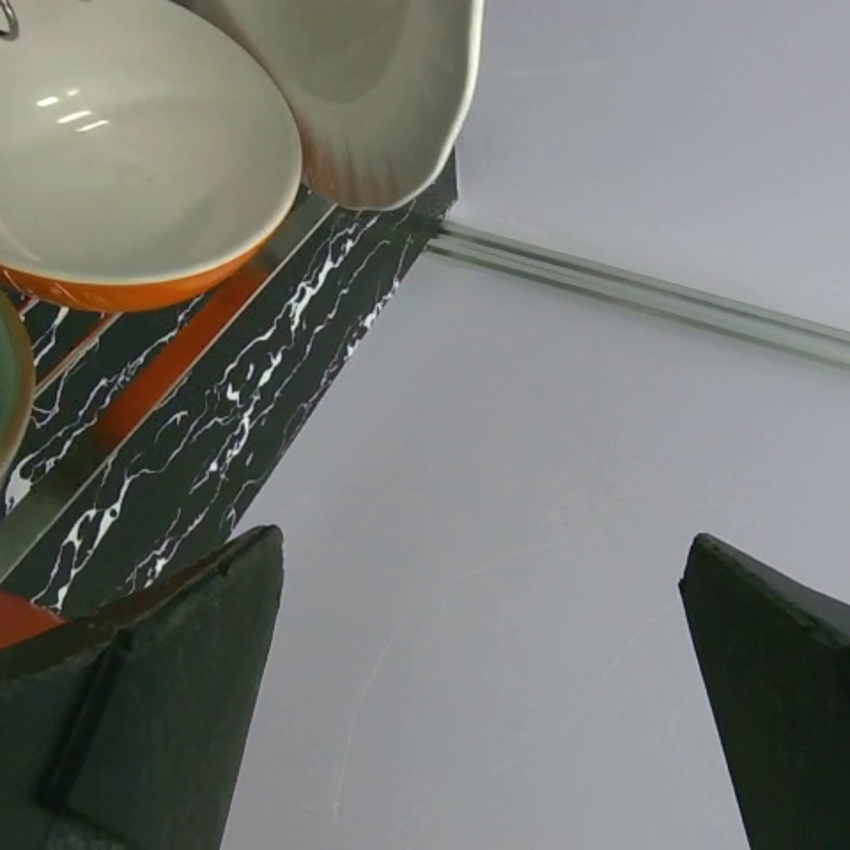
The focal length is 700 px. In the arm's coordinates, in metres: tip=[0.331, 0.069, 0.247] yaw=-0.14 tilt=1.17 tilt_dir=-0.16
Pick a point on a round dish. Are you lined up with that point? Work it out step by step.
Round dish: pixel (108, 154)
Going straight down, the gripper lands: left of the picture
Error right in the picture ≈ 0.061 m
Error up in the picture ≈ 0.025 m
Picture right, in the arm's axes = (cos(yaw), sin(yaw)) = (cos(-0.14), sin(-0.14)) = (0.990, -0.140)
Picture up, in the arm's axes = (-sin(yaw), cos(yaw)) = (0.140, 0.990)
Move = error right · picture right + error up · picture up = 0.061 · (0.990, -0.140) + 0.025 · (0.140, 0.990) = (0.064, 0.016) m
New position = tip + move = (0.331, 0.069) + (0.064, 0.016) = (0.395, 0.085) m
Distance to move = √(0.064² + 0.016²) = 0.066 m
Lined up (within 0.02 m)? 0.066 ≥ 0.02, so no
